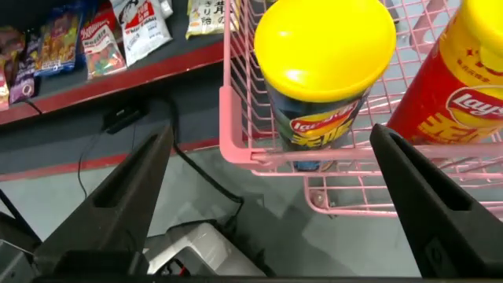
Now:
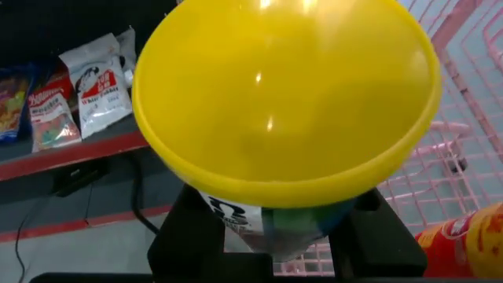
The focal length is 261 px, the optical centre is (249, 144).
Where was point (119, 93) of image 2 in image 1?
[157, 22]
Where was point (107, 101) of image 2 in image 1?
[147, 29]
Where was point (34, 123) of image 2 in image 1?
[87, 53]
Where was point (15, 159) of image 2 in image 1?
[74, 87]
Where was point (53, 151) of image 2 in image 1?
[104, 78]
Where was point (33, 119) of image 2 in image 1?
[86, 50]
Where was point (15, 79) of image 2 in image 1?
[67, 16]
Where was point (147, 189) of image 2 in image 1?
[183, 125]
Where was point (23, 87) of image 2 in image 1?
[74, 23]
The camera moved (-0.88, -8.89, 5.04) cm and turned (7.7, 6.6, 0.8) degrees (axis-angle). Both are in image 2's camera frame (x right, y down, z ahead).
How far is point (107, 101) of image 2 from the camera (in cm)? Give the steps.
Same point in image 1: (147, 29)
Lens distortion: small
With the camera's turn undone = (147, 29) rotated by (-7.7, -6.6, -0.8) degrees = (115, 66)
Parallax in y = 66 − 101 = -35 px
Pixels from centre = 66 − 144 = -78 px
Depth = (focal length × move down − pixels from centre × move ahead) ÷ parallax = (261 × (-8.89) − (-78) × 5.04) ÷ (-35) = (-2320.29 − (-393.12)) ÷ (-35) = -1927.17 ÷ (-35) = 55.1 cm
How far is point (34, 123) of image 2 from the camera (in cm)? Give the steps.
Same point in image 1: (87, 53)
Lens distortion: small
With the camera's turn undone = (87, 53) rotated by (-7.7, -6.6, -0.8) degrees = (48, 88)
Parallax in y = 88 − 123 = -35 px
Pixels from centre = 88 − 144 = -56 px
Depth = (focal length × move down − pixels from centre × move ahead) ÷ parallax = (261 × (-8.89) − (-56) × 5.04) ÷ (-35) = (-2320.29 − (-282.24)) ÷ (-35) = -2038.05 ÷ (-35) = 58.2 cm
